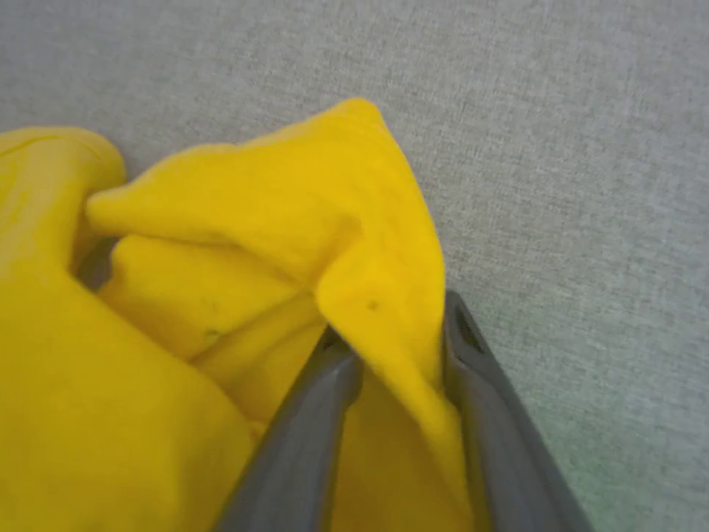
Q1. Give the depth of the spot at (89, 21) relative to the camera.
A1. ~12.9cm

Q2. What is the distance between the spot at (92, 57) and the spot at (609, 63), measured point to point?
A2. ~16.6cm

Q3. Farther one, the spot at (319, 85) or the spot at (665, 224)?
A3. the spot at (319, 85)

Q4. Judge whether the spot at (496, 161) lies more than 7cm away from the camera.
A4. yes

